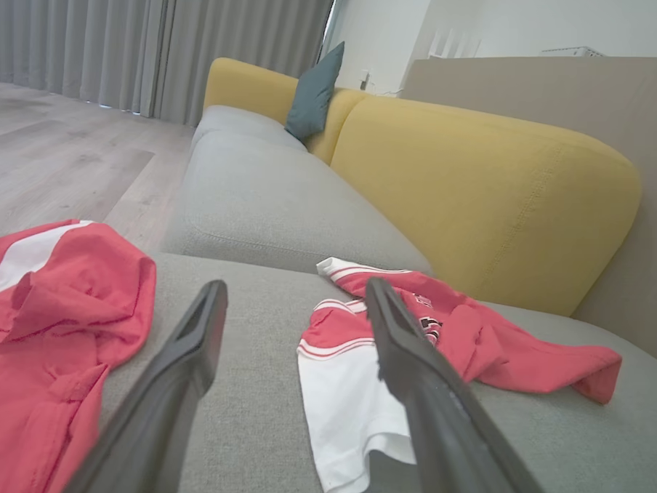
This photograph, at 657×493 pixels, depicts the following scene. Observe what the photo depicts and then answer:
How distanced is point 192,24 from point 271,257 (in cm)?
336.9

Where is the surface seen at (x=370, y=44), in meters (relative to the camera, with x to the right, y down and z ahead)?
(0.266, -1.299, 2.347)

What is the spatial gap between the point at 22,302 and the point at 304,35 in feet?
12.358

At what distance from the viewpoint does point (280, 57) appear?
3412 mm

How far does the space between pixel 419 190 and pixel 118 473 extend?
3.252ft

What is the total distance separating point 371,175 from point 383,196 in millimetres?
146

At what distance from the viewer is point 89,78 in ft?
9.869

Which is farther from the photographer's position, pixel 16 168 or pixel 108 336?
pixel 16 168

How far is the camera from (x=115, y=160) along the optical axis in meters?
1.814

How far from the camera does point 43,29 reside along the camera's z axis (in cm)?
276.8

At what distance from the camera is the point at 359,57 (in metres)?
2.505

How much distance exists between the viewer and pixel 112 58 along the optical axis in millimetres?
2994

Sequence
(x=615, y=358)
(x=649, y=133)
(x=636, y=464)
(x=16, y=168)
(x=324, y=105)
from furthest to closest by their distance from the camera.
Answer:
(x=324, y=105) > (x=16, y=168) > (x=649, y=133) > (x=615, y=358) > (x=636, y=464)

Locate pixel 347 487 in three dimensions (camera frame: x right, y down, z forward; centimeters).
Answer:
(1.3, 15.3, 21.9)

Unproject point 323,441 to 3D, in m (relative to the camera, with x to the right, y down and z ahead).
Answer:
(-0.003, 0.131, 0.233)

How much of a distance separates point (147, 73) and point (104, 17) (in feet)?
1.754

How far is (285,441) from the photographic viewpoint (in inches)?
9.17

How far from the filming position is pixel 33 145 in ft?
5.389

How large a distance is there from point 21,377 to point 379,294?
0.778 feet

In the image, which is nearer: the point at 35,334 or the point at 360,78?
the point at 35,334

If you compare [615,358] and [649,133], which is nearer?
[615,358]

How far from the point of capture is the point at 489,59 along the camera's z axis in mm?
1321

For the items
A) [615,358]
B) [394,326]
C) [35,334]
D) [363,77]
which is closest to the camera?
[394,326]
